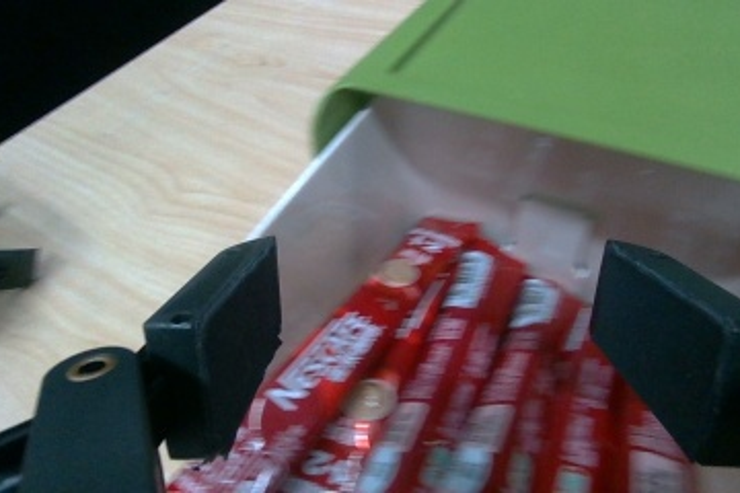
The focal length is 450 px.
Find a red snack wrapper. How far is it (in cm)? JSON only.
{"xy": [482, 296], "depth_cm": 16.9}
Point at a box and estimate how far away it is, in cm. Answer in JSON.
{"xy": [572, 171], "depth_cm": 14.7}
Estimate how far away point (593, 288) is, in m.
0.183
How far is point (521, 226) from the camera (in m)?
0.180
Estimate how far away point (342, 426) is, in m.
0.129
